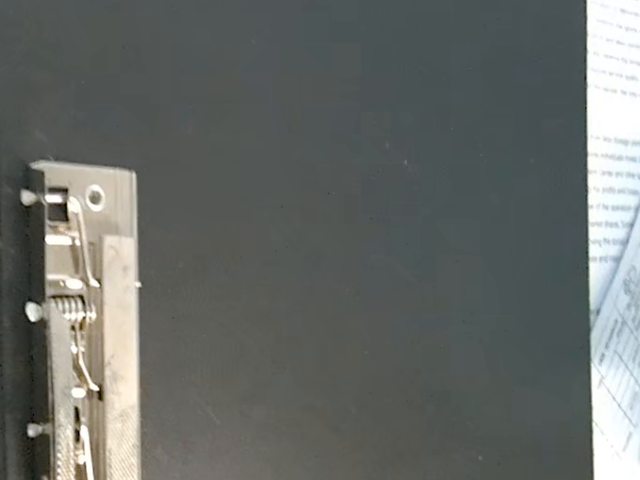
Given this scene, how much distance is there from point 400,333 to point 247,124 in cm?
8.0

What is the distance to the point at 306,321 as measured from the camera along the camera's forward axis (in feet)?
0.627

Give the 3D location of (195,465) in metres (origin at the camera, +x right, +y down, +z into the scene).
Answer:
(-0.030, 0.053, 0.157)

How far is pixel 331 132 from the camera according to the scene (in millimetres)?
206

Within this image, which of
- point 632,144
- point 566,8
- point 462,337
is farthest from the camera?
point 632,144

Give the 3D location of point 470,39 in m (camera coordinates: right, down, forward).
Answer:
(0.044, -0.061, 0.260)

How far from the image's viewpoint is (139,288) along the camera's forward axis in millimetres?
150

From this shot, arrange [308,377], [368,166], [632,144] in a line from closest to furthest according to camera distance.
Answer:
1. [308,377]
2. [368,166]
3. [632,144]

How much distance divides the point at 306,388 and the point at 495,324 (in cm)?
9.0

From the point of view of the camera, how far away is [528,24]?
286mm

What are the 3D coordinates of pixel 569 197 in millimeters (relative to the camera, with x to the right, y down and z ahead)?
(85, -12, 295)

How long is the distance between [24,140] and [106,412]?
0.061 metres

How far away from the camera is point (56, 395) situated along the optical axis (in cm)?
12.6

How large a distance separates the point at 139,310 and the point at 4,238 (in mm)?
38

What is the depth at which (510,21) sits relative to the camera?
0.277 m

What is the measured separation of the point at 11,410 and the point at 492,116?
0.647 feet

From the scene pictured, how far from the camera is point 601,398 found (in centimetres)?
30.6

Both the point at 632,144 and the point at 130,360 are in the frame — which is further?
the point at 632,144

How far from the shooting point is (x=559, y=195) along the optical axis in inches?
11.45

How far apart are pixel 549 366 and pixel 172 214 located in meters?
0.172

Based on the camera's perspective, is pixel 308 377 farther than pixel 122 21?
Yes

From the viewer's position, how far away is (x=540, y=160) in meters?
0.283

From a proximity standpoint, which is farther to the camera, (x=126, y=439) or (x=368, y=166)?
(x=368, y=166)
